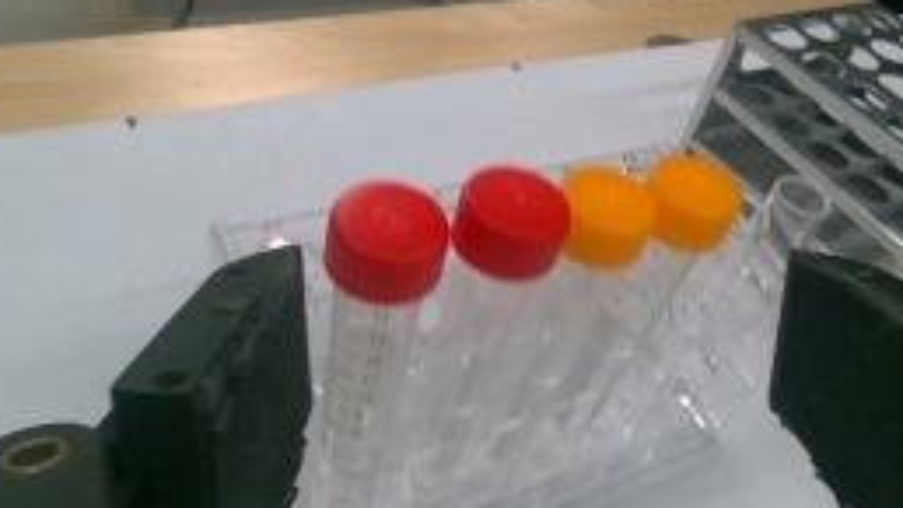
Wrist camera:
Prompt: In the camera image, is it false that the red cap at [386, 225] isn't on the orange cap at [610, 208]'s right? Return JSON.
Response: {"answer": "no"}

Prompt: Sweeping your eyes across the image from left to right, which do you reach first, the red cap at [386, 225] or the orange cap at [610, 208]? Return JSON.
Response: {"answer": "the red cap"}

